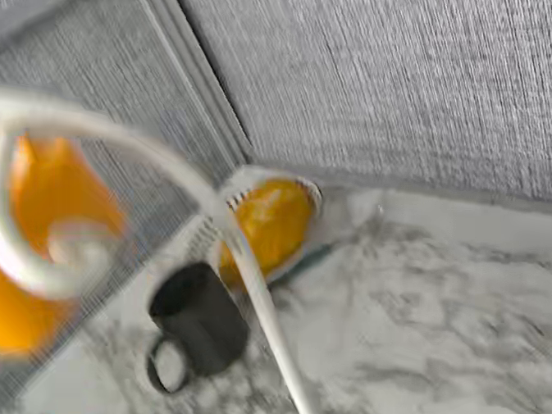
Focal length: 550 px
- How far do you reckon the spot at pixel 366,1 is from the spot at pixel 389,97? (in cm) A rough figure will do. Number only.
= 13
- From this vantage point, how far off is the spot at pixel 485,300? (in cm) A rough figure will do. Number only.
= 56
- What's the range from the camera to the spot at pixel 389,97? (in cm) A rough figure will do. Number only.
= 73
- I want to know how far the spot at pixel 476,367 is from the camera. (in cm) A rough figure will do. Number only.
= 52
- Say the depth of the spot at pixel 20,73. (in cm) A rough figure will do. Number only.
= 80
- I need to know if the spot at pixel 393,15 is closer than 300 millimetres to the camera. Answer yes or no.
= No.
